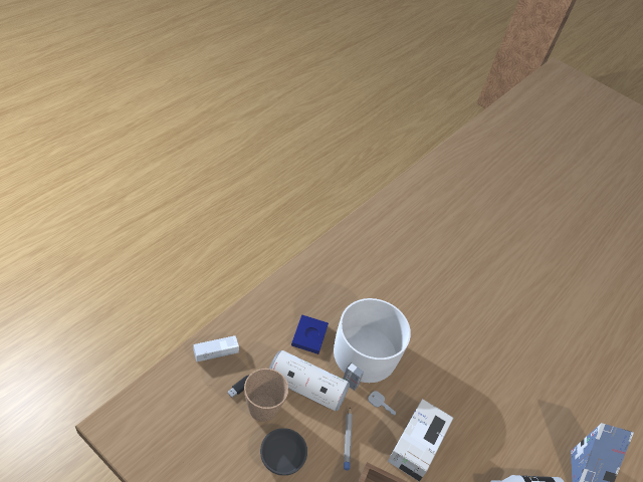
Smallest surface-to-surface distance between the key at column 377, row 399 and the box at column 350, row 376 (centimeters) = 2.6 cm
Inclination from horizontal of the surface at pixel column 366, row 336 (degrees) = 0 degrees
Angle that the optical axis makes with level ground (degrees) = 49 degrees
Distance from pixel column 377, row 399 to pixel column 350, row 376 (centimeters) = 6.5 cm
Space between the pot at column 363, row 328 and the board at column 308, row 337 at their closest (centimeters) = 2.1 cm
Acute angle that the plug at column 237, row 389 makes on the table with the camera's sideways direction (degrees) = 45 degrees
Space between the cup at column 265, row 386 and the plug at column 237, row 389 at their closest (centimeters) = 2.1 cm
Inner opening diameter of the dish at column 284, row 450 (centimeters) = 7.0 cm
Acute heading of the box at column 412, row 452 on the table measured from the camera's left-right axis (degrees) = 59 degrees
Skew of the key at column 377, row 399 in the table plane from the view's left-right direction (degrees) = 40 degrees
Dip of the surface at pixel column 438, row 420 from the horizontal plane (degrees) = 0 degrees
